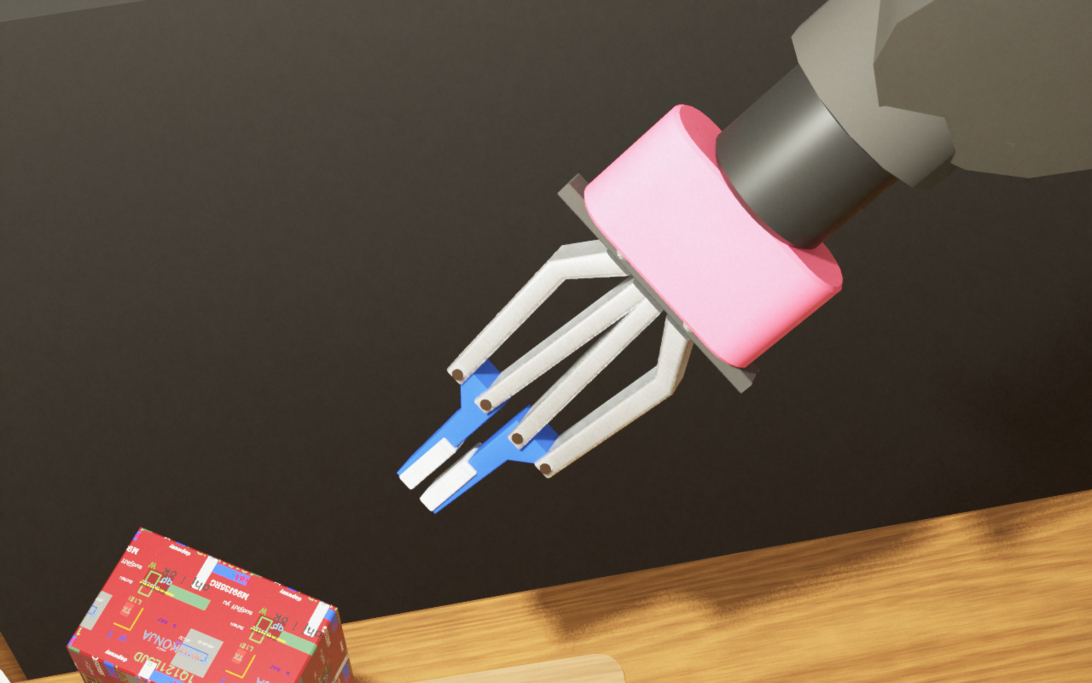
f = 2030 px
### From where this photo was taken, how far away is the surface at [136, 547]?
~83.4 cm

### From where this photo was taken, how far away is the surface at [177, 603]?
~82.0 cm

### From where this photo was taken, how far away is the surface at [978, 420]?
~155.6 cm

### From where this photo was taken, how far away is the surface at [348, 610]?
~162.1 cm

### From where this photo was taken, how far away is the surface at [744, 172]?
~66.7 cm

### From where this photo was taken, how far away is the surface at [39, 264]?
~117.6 cm

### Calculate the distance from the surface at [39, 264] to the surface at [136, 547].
~38.6 cm

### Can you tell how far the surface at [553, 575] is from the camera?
~163.8 cm

